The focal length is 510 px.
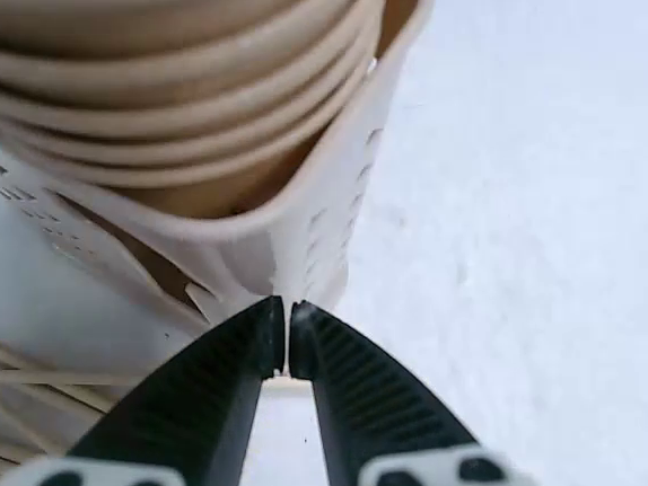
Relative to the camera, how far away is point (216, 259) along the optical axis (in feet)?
0.303

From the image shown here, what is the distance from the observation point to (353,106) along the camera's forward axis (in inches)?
3.43

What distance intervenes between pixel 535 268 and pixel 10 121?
0.229 m

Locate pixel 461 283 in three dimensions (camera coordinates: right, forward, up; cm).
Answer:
(6.5, 24.3, -1.9)

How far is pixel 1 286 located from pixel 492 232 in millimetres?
235

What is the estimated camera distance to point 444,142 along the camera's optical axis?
275mm

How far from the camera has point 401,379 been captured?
0.344 ft

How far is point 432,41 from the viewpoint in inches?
11.96

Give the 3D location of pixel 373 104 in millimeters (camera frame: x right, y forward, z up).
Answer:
(10, 101, 27)

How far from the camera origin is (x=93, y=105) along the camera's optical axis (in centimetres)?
6.7

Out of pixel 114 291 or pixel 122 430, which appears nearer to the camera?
pixel 122 430

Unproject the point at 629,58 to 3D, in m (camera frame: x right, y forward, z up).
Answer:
(0.180, 0.303, 0.109)

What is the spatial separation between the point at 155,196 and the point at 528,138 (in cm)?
24.4

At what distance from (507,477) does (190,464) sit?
0.049 meters

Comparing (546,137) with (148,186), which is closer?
(148,186)

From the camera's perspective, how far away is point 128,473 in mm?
74

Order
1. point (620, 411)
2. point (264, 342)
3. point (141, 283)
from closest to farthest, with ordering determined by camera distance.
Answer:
point (264, 342)
point (141, 283)
point (620, 411)

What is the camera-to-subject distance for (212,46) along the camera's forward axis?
0.200 feet

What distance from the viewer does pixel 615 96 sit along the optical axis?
0.956 ft

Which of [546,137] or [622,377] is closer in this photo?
[622,377]

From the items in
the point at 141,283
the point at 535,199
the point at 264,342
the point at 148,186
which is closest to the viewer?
the point at 148,186

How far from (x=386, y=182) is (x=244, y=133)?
19.6 centimetres

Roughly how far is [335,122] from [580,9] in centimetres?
30.6
